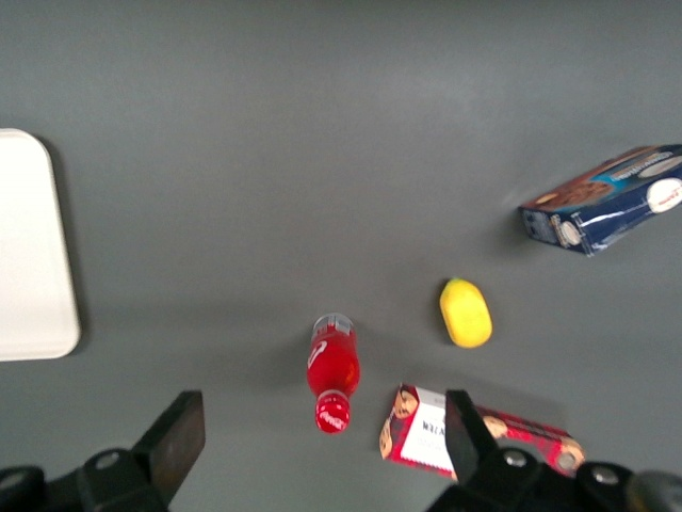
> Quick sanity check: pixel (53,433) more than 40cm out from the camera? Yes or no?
Yes
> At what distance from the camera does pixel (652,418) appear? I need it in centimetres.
I'd say 54.2cm.
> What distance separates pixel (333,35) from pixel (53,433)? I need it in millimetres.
roughly 598mm
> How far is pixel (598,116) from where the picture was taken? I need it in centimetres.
47.2cm from the camera.
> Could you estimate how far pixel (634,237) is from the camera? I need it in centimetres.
49.8cm from the camera.
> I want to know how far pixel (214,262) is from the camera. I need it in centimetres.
Estimated at 49.0cm.
